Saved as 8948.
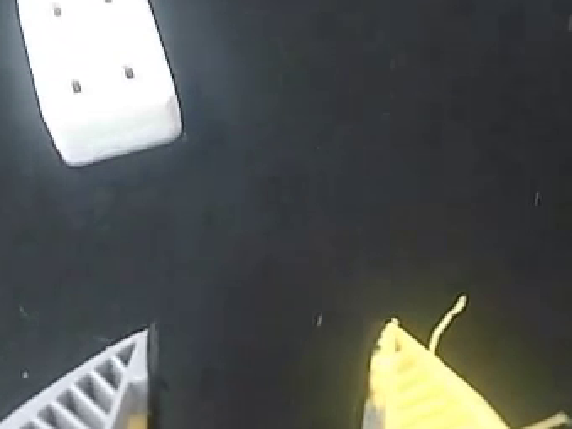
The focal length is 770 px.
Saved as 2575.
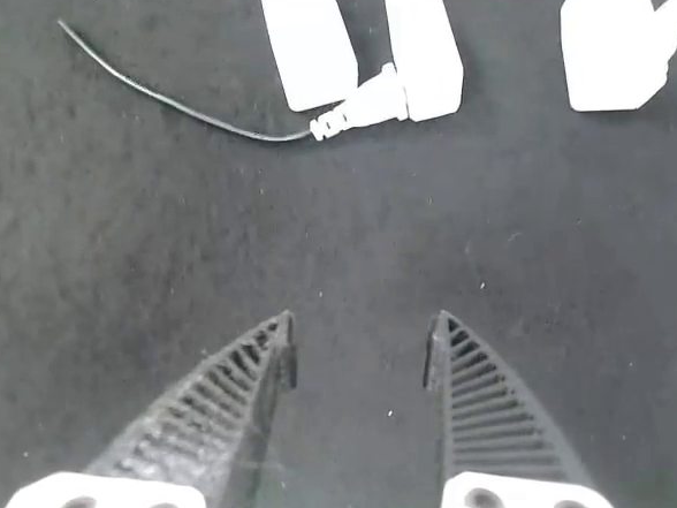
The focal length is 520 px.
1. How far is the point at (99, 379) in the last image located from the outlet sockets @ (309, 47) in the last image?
14.7 cm.
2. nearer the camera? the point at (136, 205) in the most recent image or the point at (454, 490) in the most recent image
The point at (454, 490) in the most recent image.
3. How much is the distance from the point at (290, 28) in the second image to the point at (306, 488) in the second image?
16.7 cm.
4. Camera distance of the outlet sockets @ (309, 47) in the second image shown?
19.8 cm.
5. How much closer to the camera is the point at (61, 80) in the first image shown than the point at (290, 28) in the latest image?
3.1 cm.
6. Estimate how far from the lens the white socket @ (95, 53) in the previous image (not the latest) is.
16.9 cm.
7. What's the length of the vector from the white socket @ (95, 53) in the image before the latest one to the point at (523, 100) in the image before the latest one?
10.8 cm.
